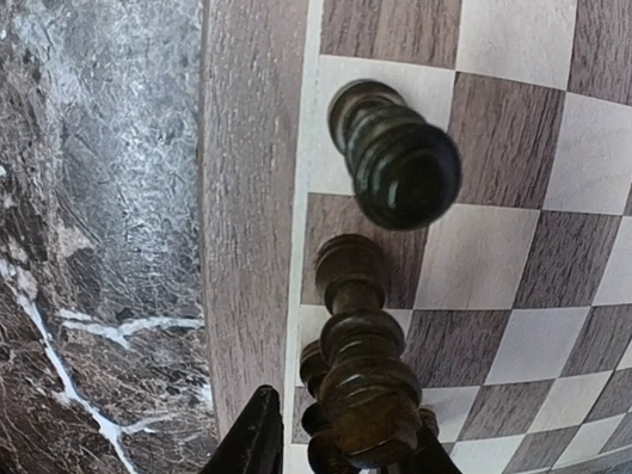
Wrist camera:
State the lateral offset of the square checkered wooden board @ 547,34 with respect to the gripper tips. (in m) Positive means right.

0.050

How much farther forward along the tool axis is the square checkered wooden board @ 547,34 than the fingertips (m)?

0.027

